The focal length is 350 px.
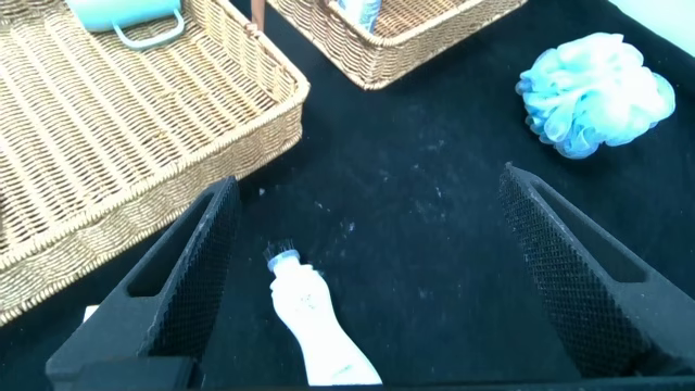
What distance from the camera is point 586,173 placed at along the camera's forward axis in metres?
0.41

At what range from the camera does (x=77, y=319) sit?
25.6 centimetres

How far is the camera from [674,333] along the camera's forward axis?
0.212ft

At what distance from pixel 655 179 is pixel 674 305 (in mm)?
473

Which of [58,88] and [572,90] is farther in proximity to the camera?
[572,90]

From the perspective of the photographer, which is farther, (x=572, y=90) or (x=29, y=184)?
(x=572, y=90)

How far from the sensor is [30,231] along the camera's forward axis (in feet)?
0.89

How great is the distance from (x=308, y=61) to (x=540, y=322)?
367mm

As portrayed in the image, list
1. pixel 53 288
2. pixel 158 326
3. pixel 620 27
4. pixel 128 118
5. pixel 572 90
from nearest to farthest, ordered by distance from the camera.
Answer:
pixel 158 326 < pixel 53 288 < pixel 128 118 < pixel 572 90 < pixel 620 27

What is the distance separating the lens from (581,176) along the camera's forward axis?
404mm

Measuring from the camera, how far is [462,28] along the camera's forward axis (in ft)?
1.52

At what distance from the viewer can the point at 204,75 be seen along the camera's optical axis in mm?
378

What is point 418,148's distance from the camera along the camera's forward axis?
0.39 m

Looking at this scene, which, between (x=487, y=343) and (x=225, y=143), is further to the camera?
(x=487, y=343)

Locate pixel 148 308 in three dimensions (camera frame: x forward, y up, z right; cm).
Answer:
(7.1, -2.3, -3.9)

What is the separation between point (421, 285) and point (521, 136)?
9.28 inches

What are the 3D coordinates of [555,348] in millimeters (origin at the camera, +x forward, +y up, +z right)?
(302, -134, 187)

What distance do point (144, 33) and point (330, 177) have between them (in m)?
0.27

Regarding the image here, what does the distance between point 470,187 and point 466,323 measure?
0.14m

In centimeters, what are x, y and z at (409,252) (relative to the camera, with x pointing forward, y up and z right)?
(32.6, -5.4, 6.4)

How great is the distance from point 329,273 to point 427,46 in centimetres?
30.2

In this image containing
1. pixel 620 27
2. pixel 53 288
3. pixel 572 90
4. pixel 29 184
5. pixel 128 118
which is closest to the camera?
pixel 53 288

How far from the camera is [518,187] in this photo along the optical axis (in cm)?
10.8
